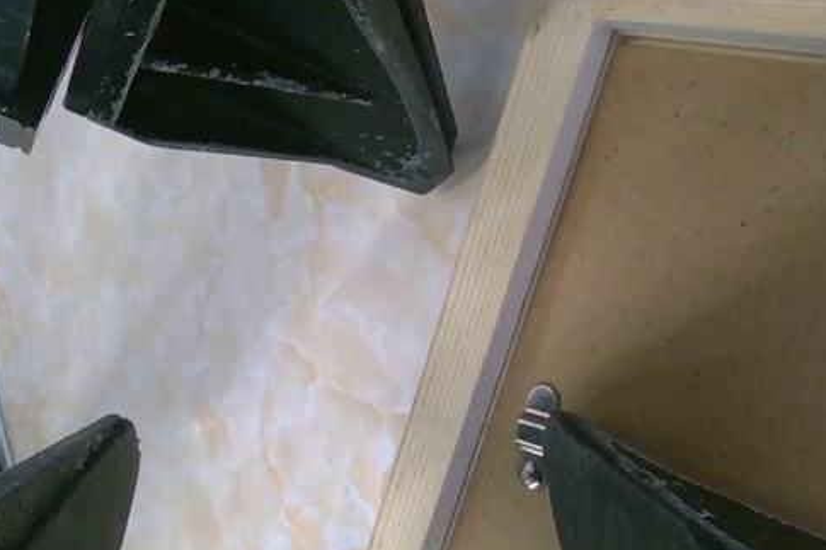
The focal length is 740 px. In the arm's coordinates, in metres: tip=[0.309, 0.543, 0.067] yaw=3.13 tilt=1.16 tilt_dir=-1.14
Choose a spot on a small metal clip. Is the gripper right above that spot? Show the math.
Small metal clip: at (542, 402)
Spot straight below the gripper: (422, 426)
Offset right in the image ~ 0.026 m
Offset up in the image ~ 0.005 m
Image right, in the arm's axes = (cos(yaw), sin(yaw)) = (cos(3.13), sin(3.13)) = (-1.000, 0.012)
Image up, in the arm's axes = (-sin(yaw), cos(yaw)) = (-0.012, -1.000)
Move = offset right * image right + offset up * image up = 0.026 * (-1.000, 0.012) + 0.005 * (-0.012, -1.000) = (-0.026, -0.005) m
Target = tip + move = (0.309, 0.543) + (-0.026, -0.005) = (0.283, 0.538) m
Distance to move = sqrt((-0.026)**2 + (-0.005)**2) = 0.026 m
Lined up (within 0.02 m)? 0.026 >= 0.02, so no
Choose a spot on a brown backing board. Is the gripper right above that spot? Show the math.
Brown backing board: at (803, 317)
Spot straight below the gripper: (422, 426)
Offset right in the image ~ 0.077 m
Offset up in the image ~ 0.019 m
Image right, in the arm's axes = (cos(yaw), sin(yaw)) = (cos(3.13), sin(3.13)) = (-1.000, 0.012)
Image up, in the arm's axes = (-sin(yaw), cos(yaw)) = (-0.012, -1.000)
Move = offset right * image right + offset up * image up = 0.077 * (-1.000, 0.012) + 0.019 * (-0.012, -1.000) = (-0.077, -0.018) m
Target = tip + move = (0.309, 0.543) + (-0.077, -0.018) = (0.232, 0.525) m
Distance to move = sqrt((-0.077)**2 + (-0.018)**2) = 0.079 m
Lined up (within 0.02 m)? 0.079 >= 0.02, so no
